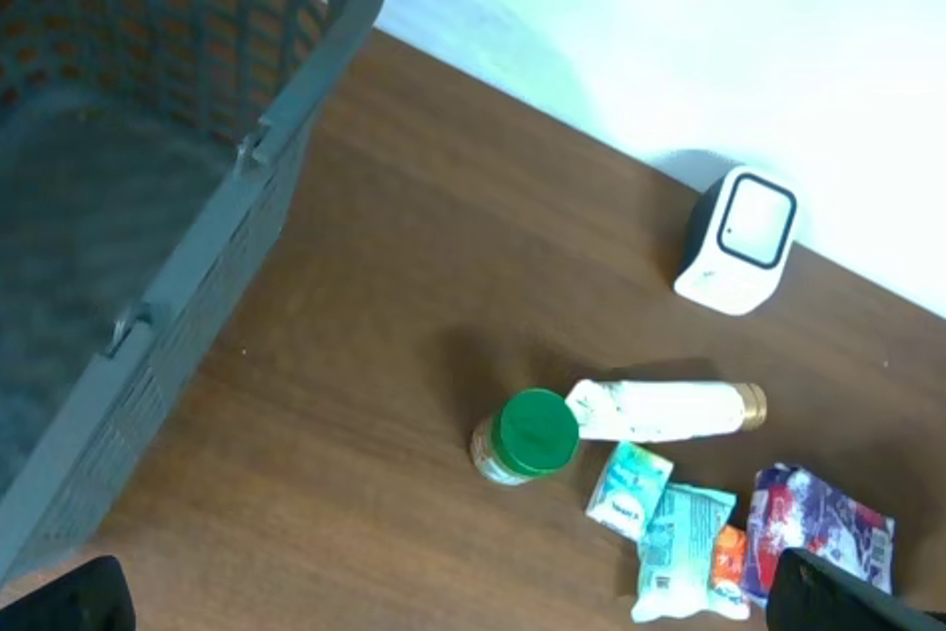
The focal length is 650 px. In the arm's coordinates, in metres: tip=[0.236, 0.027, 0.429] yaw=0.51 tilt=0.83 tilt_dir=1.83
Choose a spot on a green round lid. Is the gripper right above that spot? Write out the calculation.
Green round lid: at (535, 428)
Going straight down, the gripper lands at: (298, 589)
Error right in the picture ≈ 0.166 m
Error up in the picture ≈ 0.120 m
Picture right, in the arm's axes = (cos(yaw), sin(yaw)) = (cos(0.51), sin(0.51)) = (0.873, 0.488)
Picture up, in the arm's axes = (-sin(yaw), cos(yaw)) = (-0.488, 0.873)
Move = error right × picture right + error up × picture up = 0.166 × (0.873, 0.488) + 0.120 × (-0.488, 0.873) = (0.086, 0.186) m
Goal = tip + move = (0.236, 0.027) + (0.086, 0.186) = (0.322, 0.213) m
Distance to move = √(0.086² + 0.186²) = 0.205 m
Lined up (within 0.02 m)? 0.205 ≥ 0.02, so no
